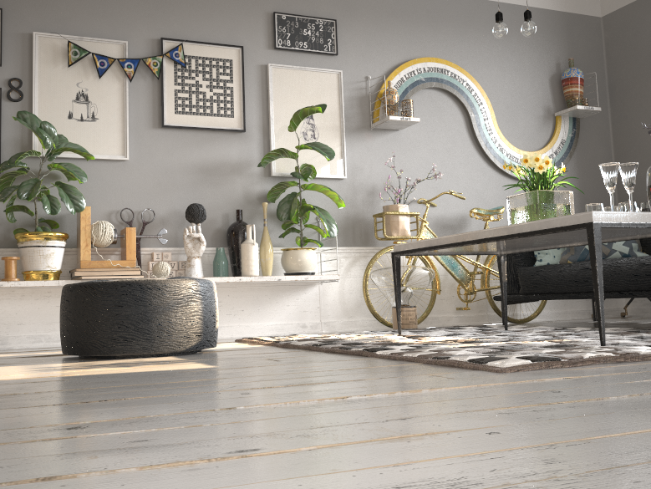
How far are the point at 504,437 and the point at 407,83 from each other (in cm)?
473

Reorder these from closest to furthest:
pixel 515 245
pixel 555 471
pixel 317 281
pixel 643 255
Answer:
pixel 555 471, pixel 515 245, pixel 643 255, pixel 317 281

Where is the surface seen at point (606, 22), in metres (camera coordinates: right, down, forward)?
(2.46, -1.94, 6.51)

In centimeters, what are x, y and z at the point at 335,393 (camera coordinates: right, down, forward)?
(2, 35, 174)

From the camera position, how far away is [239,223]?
483 cm

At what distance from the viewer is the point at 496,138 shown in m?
5.91

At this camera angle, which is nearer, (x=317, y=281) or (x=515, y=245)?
(x=515, y=245)

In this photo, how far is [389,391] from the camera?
172cm

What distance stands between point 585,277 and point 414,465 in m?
3.74

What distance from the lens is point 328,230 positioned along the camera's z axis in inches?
189

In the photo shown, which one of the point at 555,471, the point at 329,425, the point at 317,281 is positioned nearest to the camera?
the point at 555,471

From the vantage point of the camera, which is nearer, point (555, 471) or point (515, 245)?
point (555, 471)

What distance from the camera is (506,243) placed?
352 centimetres

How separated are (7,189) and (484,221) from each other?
3.37 meters

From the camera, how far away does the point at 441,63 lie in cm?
576

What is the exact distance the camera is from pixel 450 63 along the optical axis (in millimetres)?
5788

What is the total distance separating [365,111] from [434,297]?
146 cm

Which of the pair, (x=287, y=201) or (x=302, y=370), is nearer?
(x=302, y=370)

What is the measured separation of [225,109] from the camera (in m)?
5.00

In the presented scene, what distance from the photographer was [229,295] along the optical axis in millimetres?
4916

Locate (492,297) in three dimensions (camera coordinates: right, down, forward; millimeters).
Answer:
(1293, 412, 5800)

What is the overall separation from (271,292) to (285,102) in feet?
4.39

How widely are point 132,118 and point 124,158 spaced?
28 centimetres
